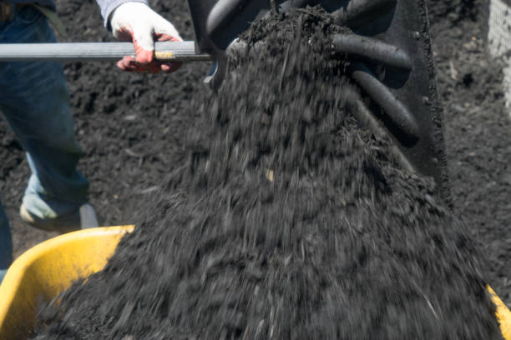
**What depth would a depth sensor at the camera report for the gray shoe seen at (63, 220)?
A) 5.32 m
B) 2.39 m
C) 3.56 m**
B

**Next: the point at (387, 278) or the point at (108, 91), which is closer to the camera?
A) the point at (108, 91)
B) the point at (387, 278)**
B

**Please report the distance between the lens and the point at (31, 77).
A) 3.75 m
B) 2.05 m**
B

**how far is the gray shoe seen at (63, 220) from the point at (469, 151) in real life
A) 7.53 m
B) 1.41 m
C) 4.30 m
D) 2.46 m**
B

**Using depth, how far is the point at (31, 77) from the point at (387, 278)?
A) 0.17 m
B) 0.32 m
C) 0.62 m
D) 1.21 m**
D

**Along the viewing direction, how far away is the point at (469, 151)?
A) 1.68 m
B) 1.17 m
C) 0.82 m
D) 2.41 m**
D

